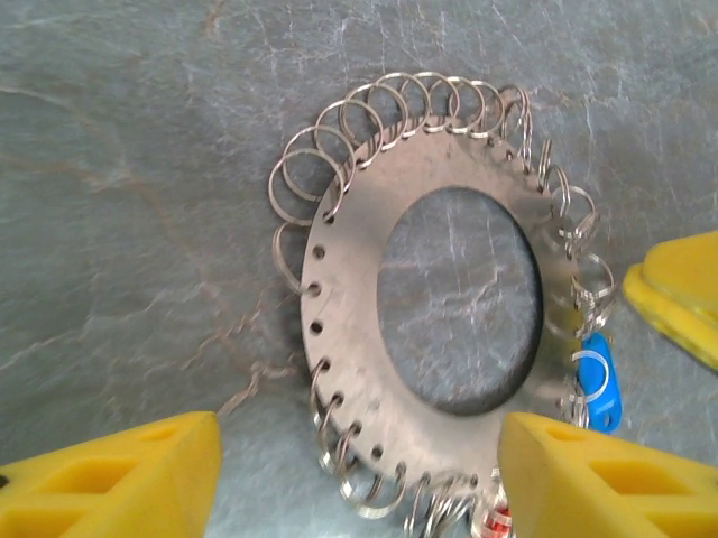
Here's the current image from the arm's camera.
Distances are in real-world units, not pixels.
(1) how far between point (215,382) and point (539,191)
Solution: 0.159 meters
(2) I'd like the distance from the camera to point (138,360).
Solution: 0.115 meters
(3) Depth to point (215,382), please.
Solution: 0.124 meters
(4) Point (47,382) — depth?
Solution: 0.105 meters
